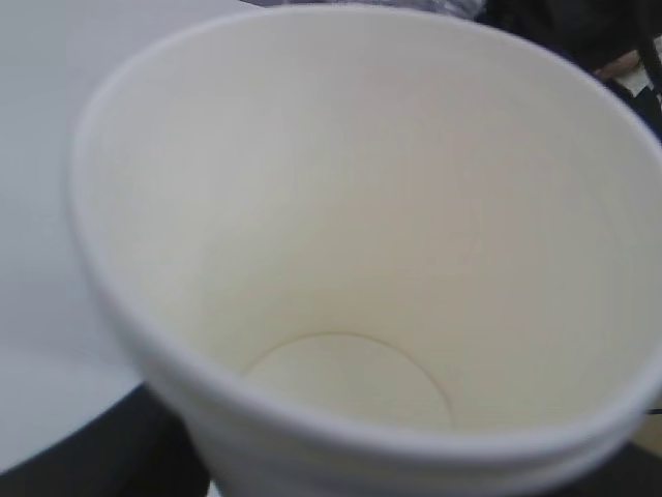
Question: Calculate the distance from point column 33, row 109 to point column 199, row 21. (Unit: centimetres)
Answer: About 23.4 cm.

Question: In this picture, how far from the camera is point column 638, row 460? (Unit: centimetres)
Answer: About 6.8 cm.

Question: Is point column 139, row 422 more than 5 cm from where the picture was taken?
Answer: Yes.

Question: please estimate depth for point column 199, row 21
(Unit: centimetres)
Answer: About 56.1 cm.

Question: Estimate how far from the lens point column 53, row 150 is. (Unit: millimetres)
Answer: About 362 mm.

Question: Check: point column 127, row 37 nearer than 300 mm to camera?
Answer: No.

